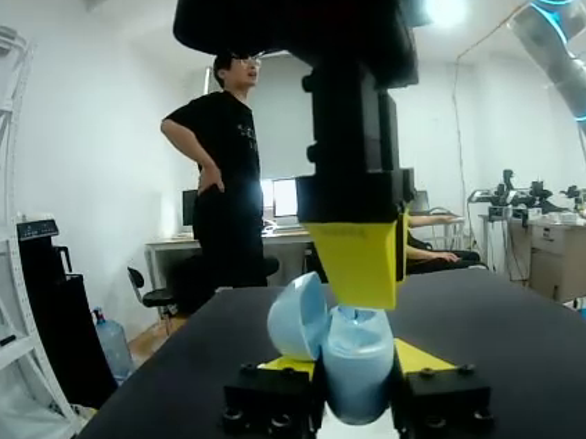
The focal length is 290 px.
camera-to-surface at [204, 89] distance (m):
2.91
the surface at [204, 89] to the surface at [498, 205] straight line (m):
3.10
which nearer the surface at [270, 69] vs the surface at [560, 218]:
surface at [560, 218]
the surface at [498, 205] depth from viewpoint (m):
1.86
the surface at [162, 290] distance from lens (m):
1.93
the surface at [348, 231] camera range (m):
0.07
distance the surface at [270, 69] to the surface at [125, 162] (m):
1.69
